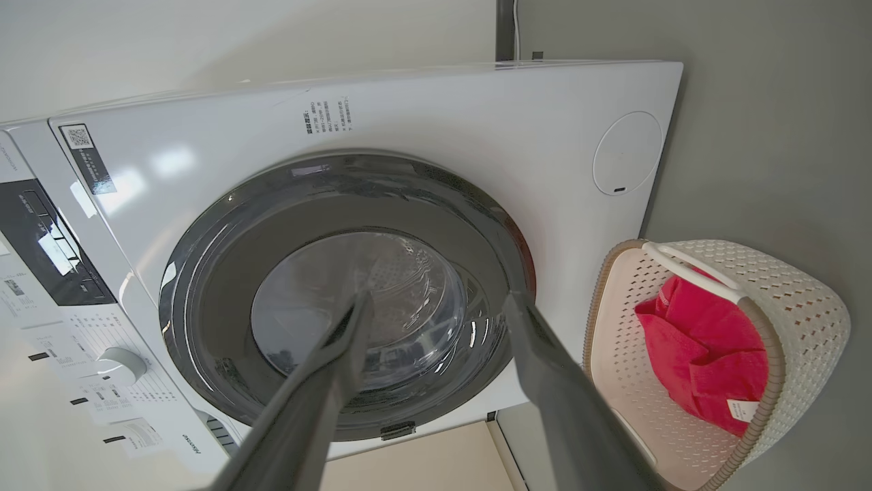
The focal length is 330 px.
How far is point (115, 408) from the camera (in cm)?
51.3
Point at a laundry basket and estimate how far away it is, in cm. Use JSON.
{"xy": [791, 305], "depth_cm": 27.8}
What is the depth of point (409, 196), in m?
0.373
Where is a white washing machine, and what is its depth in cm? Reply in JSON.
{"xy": [440, 186], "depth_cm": 37.2}
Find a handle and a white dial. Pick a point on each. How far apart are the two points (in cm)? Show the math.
Handle: at (725, 288), depth ≈ 28.4 cm
White dial: at (119, 365), depth ≈ 44.8 cm
Difference across the image ≈ 69.8 cm
Depth difference = 44.8 − 28.4 = 16.4 cm
Distance = √(difference across the image² + depth difference²) = √(69.8² + 16.4²) = 71.7 cm
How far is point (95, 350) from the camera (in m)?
0.451
